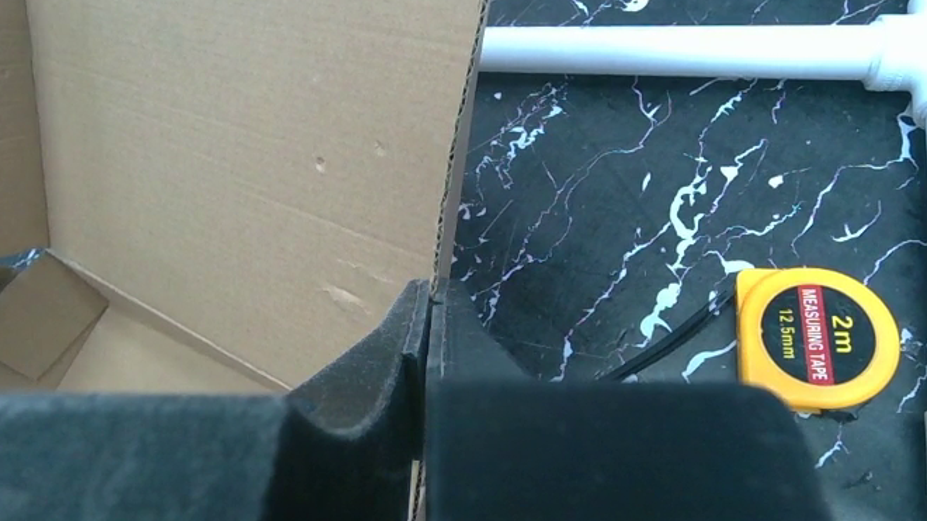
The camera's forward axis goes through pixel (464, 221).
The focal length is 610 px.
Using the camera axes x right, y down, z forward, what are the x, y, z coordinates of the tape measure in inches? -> (5.4, 1.6, 9.3)
